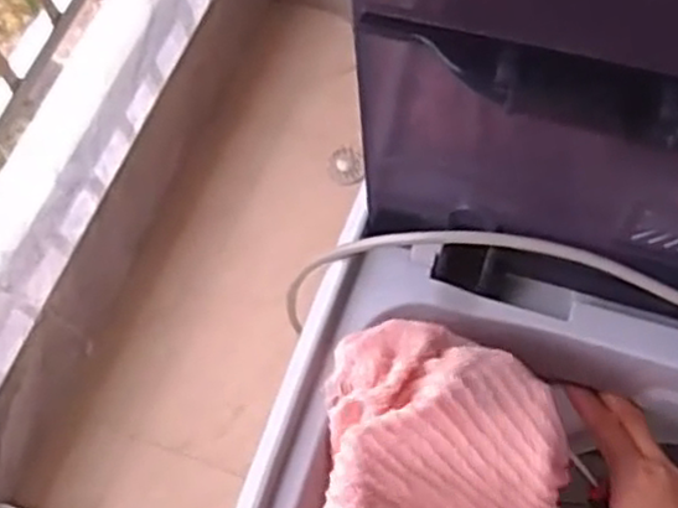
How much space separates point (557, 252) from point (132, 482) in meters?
1.118

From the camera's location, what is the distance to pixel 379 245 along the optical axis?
1.617 feet

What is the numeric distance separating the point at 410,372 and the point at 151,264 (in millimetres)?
1116

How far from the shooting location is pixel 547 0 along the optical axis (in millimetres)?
367

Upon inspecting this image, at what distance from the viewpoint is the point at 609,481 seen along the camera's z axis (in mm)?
500

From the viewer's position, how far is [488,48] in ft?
1.130

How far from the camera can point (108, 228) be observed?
1.428m

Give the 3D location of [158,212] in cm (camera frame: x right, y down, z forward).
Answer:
(-31.2, -7.1, 151.0)

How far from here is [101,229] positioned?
1.414 m

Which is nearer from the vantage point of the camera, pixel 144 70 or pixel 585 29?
pixel 585 29

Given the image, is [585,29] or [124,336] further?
[124,336]

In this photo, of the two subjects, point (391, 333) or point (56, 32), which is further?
point (56, 32)

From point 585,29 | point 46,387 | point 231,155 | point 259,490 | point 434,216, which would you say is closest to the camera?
point 585,29

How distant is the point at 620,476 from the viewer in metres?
0.495

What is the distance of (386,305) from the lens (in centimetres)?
48.2

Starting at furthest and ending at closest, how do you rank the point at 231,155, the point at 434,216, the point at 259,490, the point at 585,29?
1. the point at 231,155
2. the point at 434,216
3. the point at 259,490
4. the point at 585,29

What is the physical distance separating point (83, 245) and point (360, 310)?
3.268 feet

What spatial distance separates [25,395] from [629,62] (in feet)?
3.880

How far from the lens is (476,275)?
47.9 centimetres

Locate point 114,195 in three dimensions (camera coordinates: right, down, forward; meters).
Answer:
(-0.364, -0.095, 1.432)

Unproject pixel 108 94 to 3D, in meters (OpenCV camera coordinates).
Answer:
(-0.389, -0.270, 1.500)

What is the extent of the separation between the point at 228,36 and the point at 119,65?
19.5cm

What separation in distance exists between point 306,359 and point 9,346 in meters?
0.991
